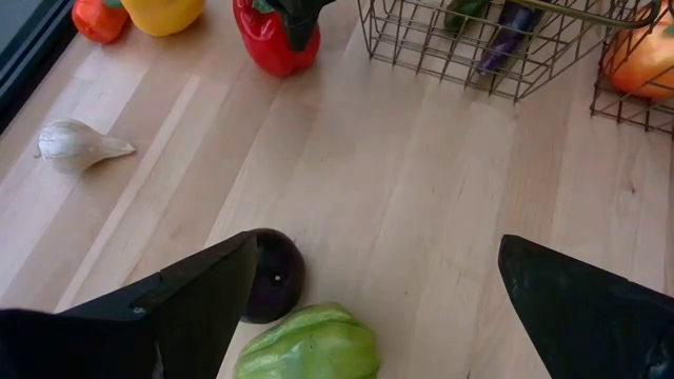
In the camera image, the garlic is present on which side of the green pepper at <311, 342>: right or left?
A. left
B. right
A
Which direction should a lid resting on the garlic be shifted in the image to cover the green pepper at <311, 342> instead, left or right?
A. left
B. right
B
